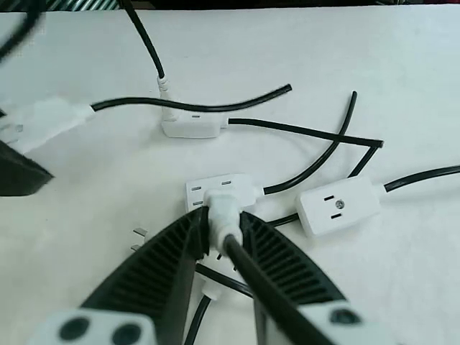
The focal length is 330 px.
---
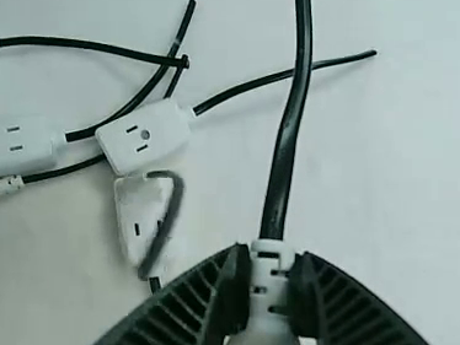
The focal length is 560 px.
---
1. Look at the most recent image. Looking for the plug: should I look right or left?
Left.
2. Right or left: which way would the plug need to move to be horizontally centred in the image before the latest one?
Left.
